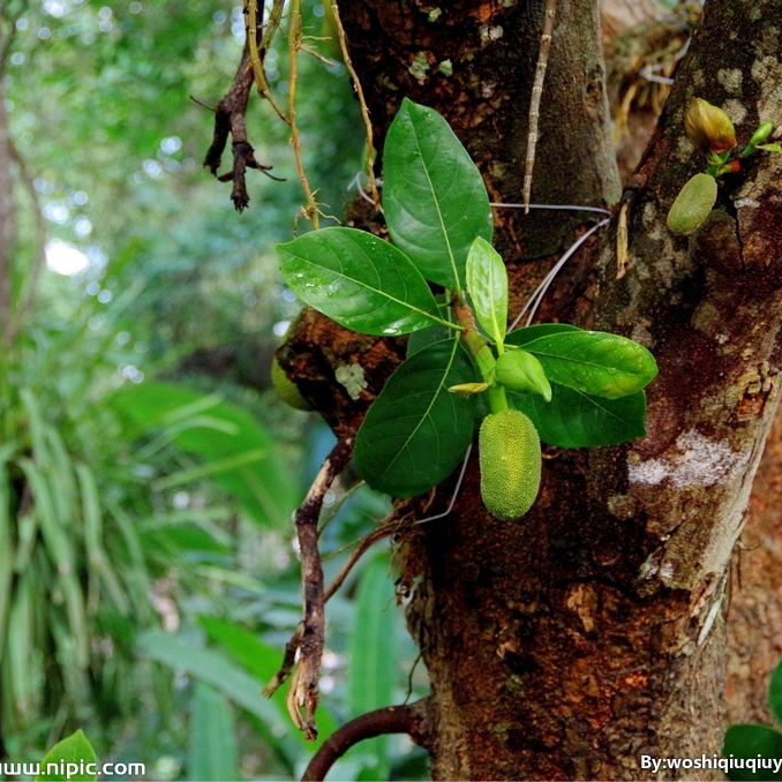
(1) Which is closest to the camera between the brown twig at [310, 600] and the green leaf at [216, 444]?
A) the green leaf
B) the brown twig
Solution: B
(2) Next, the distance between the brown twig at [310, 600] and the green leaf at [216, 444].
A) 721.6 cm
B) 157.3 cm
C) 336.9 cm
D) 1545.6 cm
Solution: B
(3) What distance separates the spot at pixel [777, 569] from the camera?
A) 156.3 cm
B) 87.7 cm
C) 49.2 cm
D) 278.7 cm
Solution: B
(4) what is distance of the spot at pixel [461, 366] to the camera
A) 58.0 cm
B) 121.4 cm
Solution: A
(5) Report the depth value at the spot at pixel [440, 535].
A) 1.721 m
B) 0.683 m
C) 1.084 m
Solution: B
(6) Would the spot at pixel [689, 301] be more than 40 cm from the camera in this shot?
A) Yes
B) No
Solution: A
